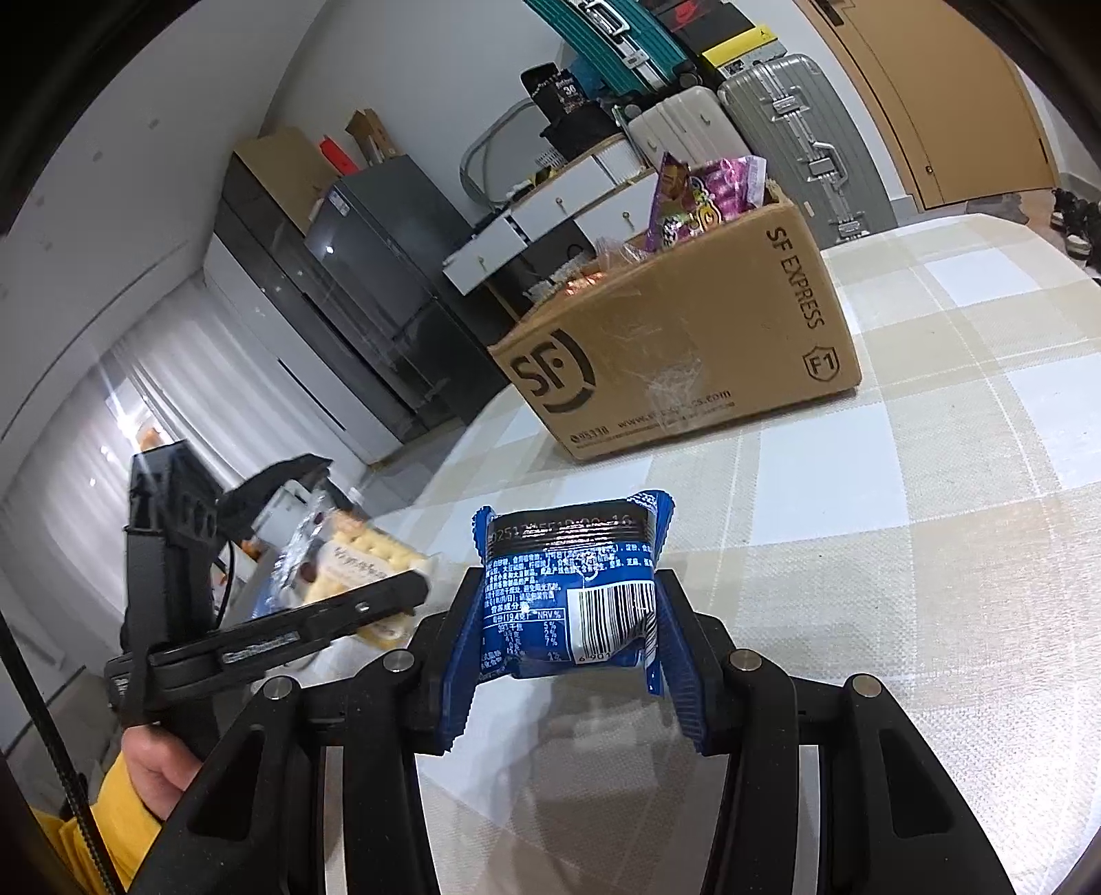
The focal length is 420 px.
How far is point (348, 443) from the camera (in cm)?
353.8
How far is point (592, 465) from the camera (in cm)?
33.3
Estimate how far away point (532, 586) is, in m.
0.096
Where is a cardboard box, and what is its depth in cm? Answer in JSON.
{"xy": [731, 324], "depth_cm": 20.1}
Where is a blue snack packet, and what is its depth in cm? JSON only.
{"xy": [568, 585], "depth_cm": 9.5}
